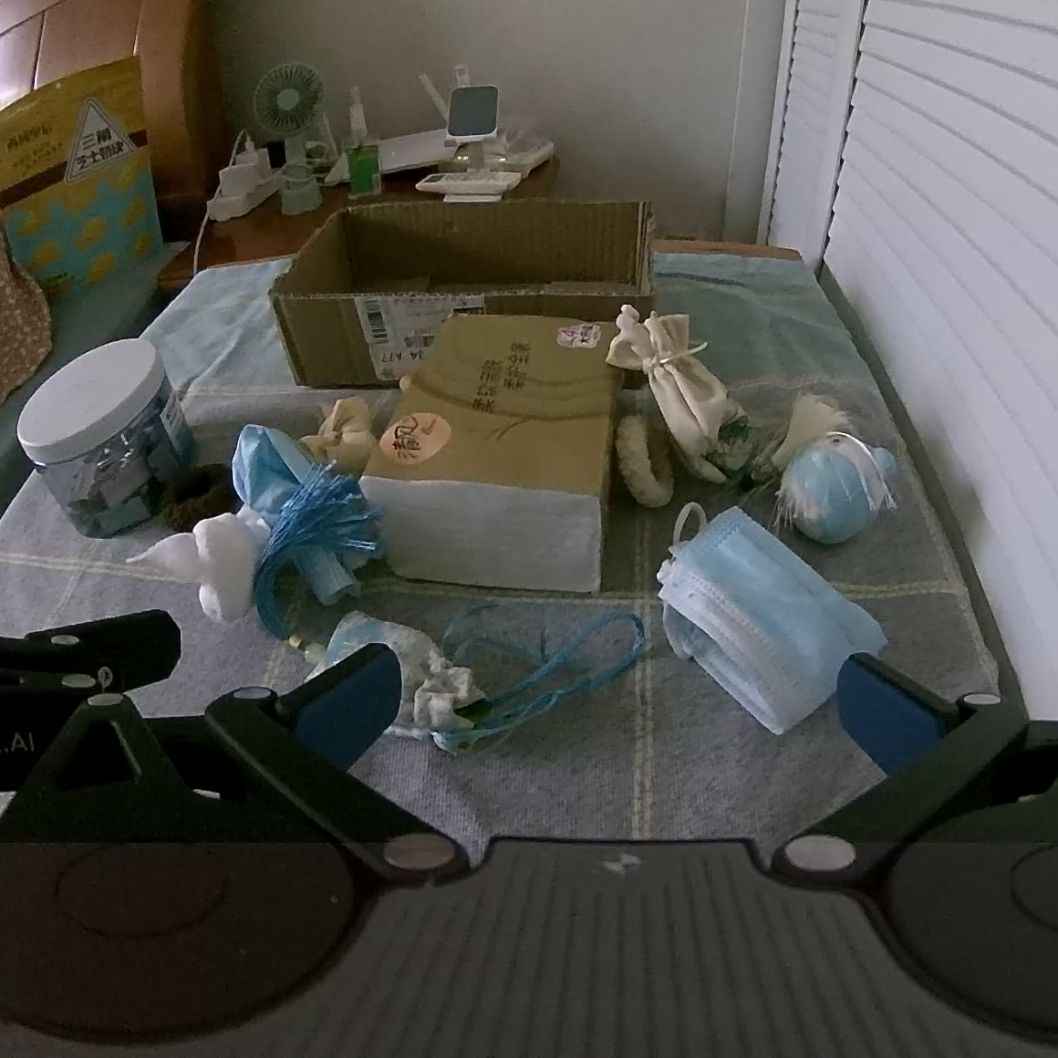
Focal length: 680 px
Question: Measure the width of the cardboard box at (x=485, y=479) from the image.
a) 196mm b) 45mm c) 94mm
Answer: c

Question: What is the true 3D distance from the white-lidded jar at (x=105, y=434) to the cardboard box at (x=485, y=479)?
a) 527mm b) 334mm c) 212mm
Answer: c

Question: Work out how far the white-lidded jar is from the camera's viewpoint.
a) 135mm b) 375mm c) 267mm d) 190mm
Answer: c

